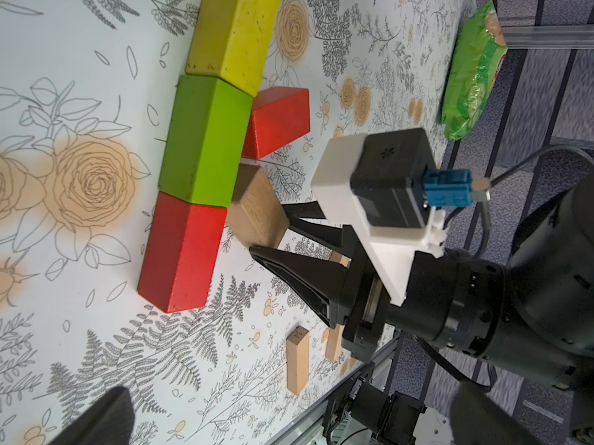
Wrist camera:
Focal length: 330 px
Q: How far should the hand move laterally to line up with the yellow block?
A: 26 millimeters to the left
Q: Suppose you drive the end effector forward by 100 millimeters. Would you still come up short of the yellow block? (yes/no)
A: yes
